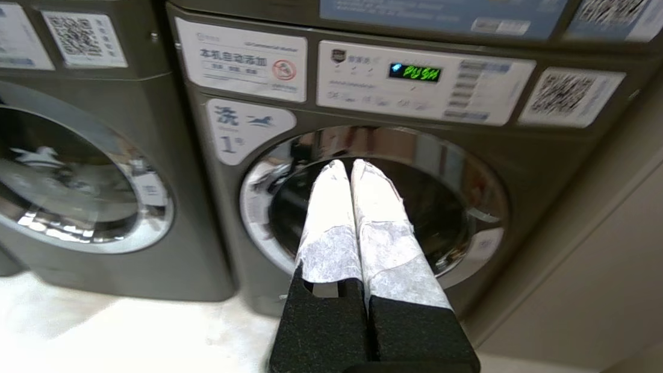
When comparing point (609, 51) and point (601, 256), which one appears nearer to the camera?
point (609, 51)

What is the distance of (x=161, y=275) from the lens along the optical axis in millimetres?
1131

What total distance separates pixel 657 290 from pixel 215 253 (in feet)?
3.33

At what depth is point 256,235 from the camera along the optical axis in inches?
34.91

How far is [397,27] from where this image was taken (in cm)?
48.9

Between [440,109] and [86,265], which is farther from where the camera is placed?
[86,265]

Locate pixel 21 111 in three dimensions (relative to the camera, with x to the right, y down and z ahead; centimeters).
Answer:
(-57.1, -13.9, 69.7)

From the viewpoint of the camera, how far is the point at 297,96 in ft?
1.92

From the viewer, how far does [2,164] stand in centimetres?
82.2

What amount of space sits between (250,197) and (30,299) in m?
0.99

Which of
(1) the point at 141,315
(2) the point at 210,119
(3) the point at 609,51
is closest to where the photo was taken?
(3) the point at 609,51

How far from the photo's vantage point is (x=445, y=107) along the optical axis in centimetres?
57.2

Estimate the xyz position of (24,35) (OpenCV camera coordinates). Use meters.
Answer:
(-0.462, -0.228, 0.571)

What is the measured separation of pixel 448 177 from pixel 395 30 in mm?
290

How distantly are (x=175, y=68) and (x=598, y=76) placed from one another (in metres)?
0.63

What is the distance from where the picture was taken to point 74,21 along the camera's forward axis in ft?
1.82

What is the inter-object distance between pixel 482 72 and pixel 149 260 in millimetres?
958

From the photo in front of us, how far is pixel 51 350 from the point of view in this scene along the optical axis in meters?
1.15

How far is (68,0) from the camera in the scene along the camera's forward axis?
533mm

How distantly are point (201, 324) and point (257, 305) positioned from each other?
0.664 feet

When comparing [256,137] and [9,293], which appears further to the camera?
[9,293]

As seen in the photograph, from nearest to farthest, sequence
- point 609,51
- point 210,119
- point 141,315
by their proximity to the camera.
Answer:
point 609,51 → point 210,119 → point 141,315

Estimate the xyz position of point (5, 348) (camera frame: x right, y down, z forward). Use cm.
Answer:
(-99.2, 49.2, 114.1)
